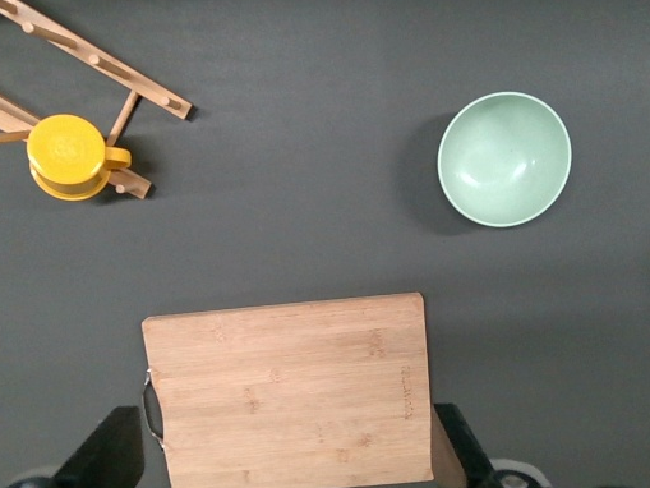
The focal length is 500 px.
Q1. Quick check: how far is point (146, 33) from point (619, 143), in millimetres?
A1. 537 millimetres

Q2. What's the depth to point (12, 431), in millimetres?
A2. 618 millimetres

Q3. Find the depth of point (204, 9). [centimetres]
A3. 53.4 centimetres

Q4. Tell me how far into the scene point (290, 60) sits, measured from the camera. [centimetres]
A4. 54.1 centimetres

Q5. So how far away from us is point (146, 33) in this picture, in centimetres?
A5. 53.8 centimetres

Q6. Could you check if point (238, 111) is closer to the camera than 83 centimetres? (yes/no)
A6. Yes

